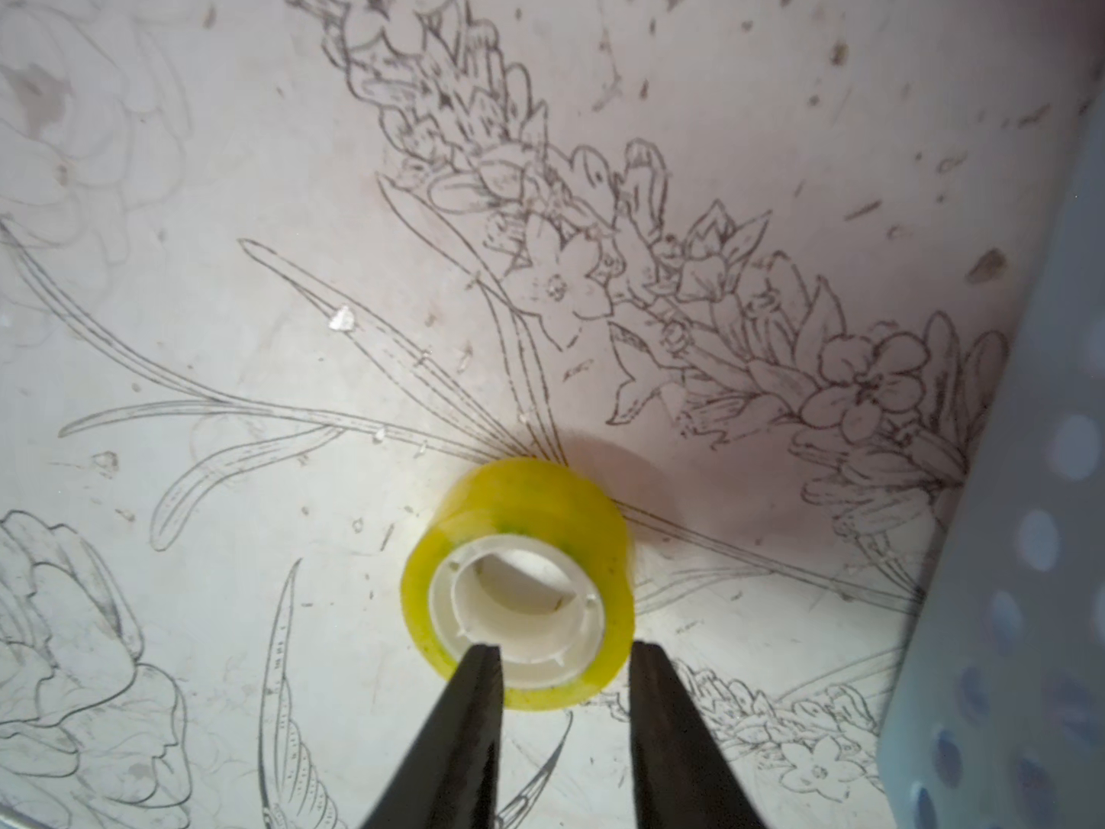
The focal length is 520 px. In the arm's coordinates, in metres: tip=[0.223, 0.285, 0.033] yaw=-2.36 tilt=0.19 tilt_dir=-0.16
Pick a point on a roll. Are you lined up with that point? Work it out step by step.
Roll: pixel (518, 572)
Where the gripper would land: (573, 626)
Offset right in the picture ≈ -0.014 m
Offset up in the picture ≈ 0.000 m
Picture right, in the arm's axes = (cos(yaw), sin(yaw)) = (cos(-2.36), sin(-2.36)) = (-0.710, -0.704)
Picture up, in the arm's axes = (-sin(yaw), cos(yaw)) = (0.704, -0.710)
Move = offset right × picture right + offset up × picture up = -0.014 × (-0.710, -0.704) + 0.000 × (0.704, -0.710) = (0.010, 0.010) m
Target = tip + move = (0.223, 0.285) + (0.010, 0.010) = (0.233, 0.295) m
Length of the move = √(0.010² + 0.010²) = 0.014 m
Lined up (within 0.02 m)? 0.014 < 0.02, so yes
